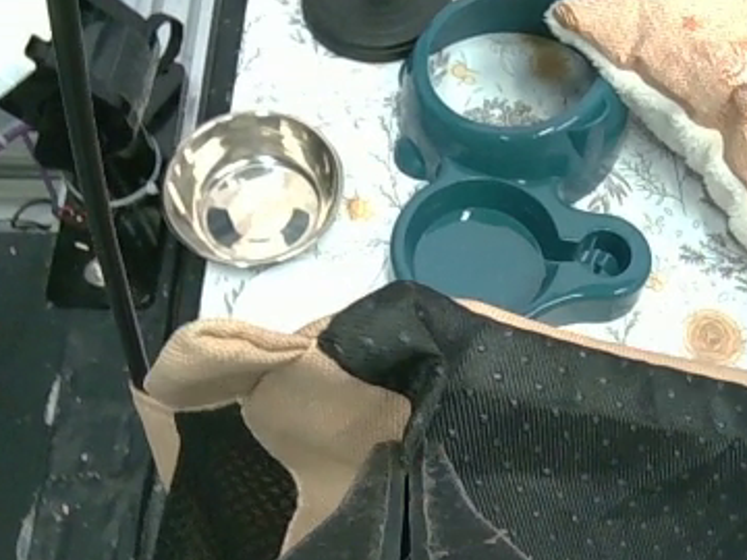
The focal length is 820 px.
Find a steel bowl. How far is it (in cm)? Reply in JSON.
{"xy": [254, 185], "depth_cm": 56.0}
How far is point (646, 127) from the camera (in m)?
0.588
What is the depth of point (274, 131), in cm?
55.5
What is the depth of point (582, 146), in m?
0.518
